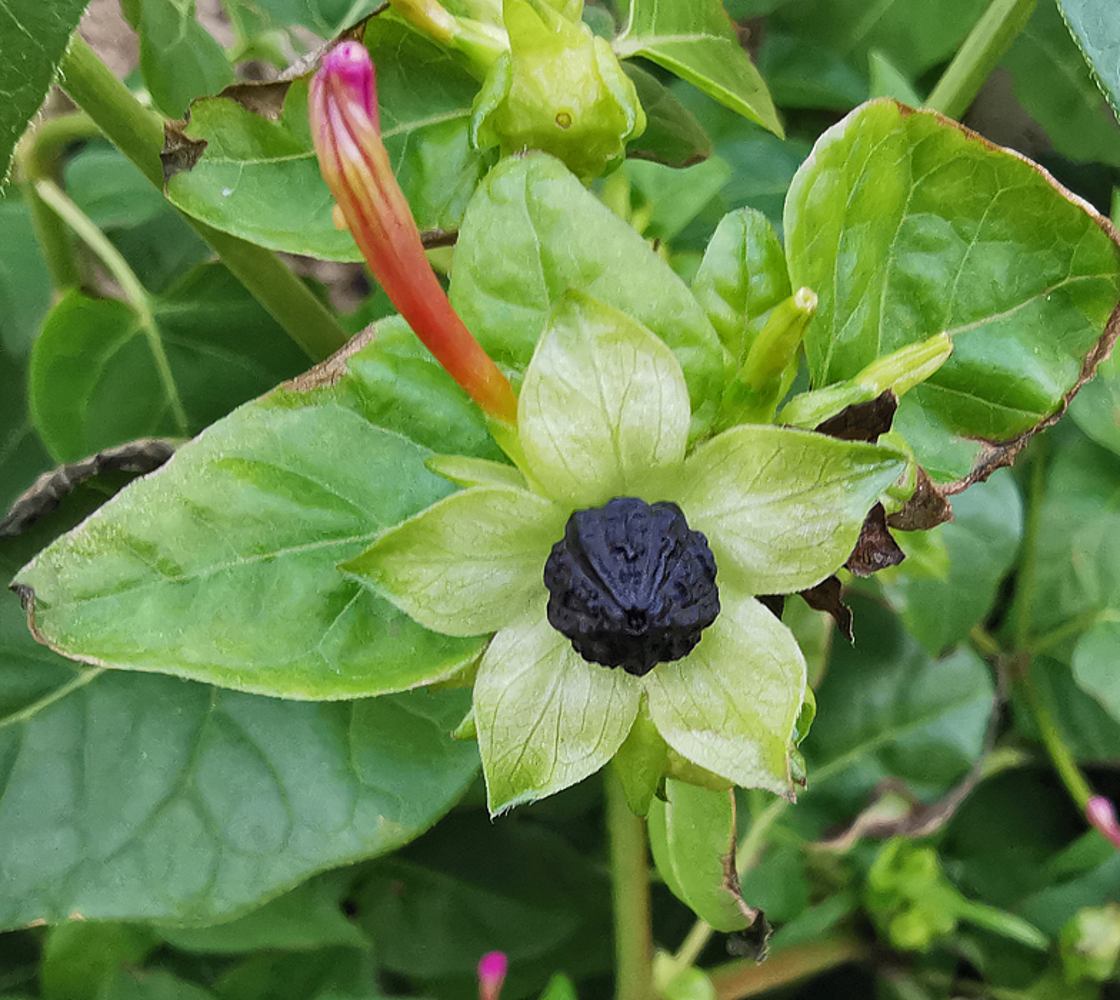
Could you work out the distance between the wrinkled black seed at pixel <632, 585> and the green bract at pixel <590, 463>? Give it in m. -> 0.005
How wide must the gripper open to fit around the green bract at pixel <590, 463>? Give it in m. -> 0.017
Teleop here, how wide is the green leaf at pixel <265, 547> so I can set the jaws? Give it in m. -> 0.013
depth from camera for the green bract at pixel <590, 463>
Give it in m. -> 0.057
